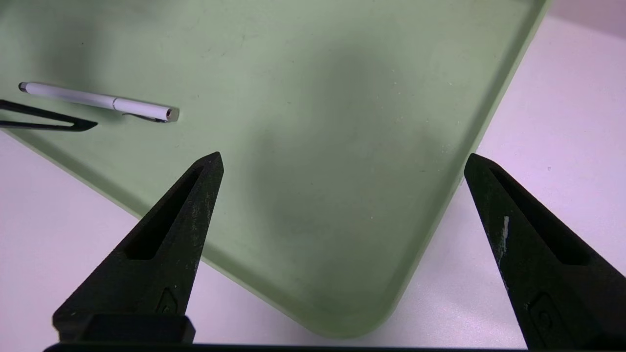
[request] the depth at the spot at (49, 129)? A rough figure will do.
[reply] 235 millimeters
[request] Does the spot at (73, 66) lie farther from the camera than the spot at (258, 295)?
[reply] yep
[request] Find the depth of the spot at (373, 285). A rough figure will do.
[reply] 181 millimeters
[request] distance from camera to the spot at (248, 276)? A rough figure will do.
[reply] 194 millimeters
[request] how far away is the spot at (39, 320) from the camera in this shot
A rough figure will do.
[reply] 220 millimeters
